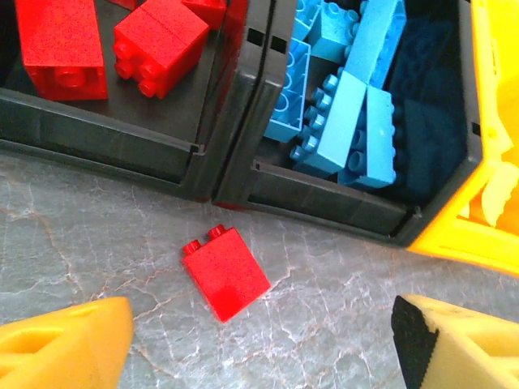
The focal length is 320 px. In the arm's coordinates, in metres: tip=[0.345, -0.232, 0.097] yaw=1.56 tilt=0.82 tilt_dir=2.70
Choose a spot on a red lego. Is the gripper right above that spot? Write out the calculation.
Red lego: at (225, 271)
Going straight down, the gripper lands at: (197, 300)
Offset right in the image ≈ 0.011 m
Offset up in the image ≈ 0.015 m
Image right, in the arm's axes = (cos(yaw), sin(yaw)) = (cos(1.56), sin(1.56)) = (0.011, 1.000)
Image up, in the arm's axes = (-sin(yaw), cos(yaw)) = (-1.000, 0.011)
Move = offset right * image right + offset up * image up = 0.011 * (0.011, 1.000) + 0.015 * (-1.000, 0.011) = (-0.015, 0.011) m
Goal = tip + move = (0.345, -0.232) + (-0.015, 0.011) = (0.330, -0.221) m
Length of the move = sqrt((-0.015)^2 + 0.011^2) = 0.019 m
Lined up (within 0.02 m)? 0.019 < 0.02, so yes
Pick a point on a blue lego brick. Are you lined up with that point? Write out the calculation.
Blue lego brick: at (370, 56)
Going straight down, the gripper lands at: (197, 300)
Offset right in the image ≈ 0.096 m
Offset up in the image ≈ 0.148 m
Image right, in the arm's axes = (cos(yaw), sin(yaw)) = (cos(1.56), sin(1.56)) = (0.011, 1.000)
Image up, in the arm's axes = (-sin(yaw), cos(yaw)) = (-1.000, 0.011)
Move = offset right * image right + offset up * image up = 0.096 * (0.011, 1.000) + 0.148 * (-1.000, 0.011) = (-0.147, 0.098) m
Goal = tip + move = (0.345, -0.232) + (-0.147, 0.098) = (0.198, -0.134) m
Length of the move = sqrt((-0.147)^2 + 0.098^2) = 0.177 m
Lined up (within 0.02 m)? 0.177 >= 0.02, so no
